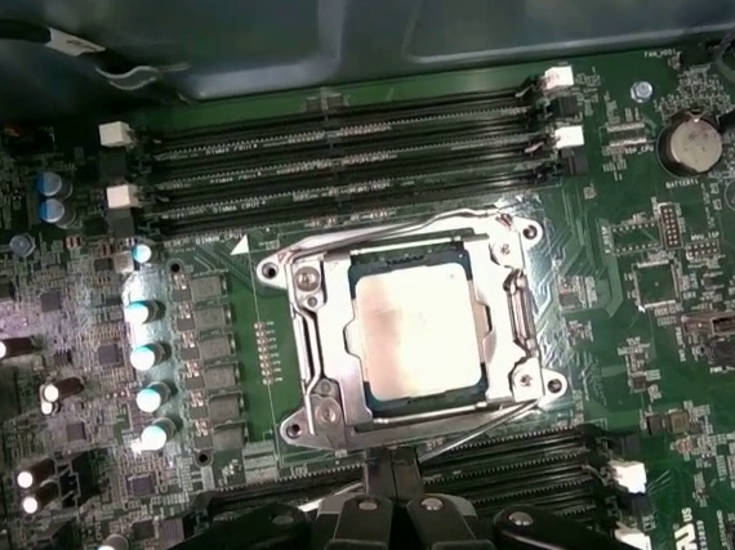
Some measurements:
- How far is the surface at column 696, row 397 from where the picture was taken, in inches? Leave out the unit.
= 7.5
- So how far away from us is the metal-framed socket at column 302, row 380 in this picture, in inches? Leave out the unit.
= 6.8
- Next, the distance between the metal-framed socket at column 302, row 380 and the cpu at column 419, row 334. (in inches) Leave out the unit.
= 1.7
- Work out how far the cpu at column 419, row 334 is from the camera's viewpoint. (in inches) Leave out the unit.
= 6.8
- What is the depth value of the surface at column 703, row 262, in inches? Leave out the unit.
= 7.6
